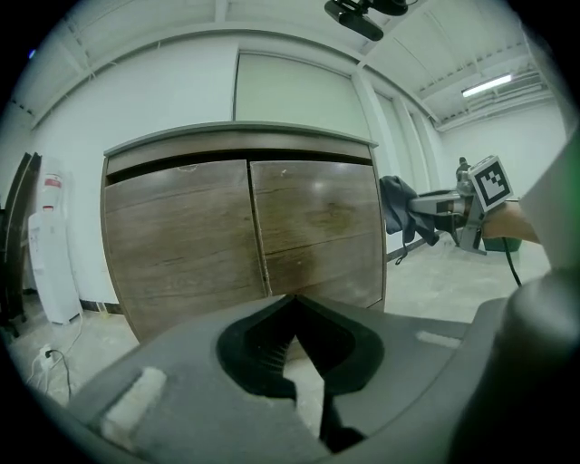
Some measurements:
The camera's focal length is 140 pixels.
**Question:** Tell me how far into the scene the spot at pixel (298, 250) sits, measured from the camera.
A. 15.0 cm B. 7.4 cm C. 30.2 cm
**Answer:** C

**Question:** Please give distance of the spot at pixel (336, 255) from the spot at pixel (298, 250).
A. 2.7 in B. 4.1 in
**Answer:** B

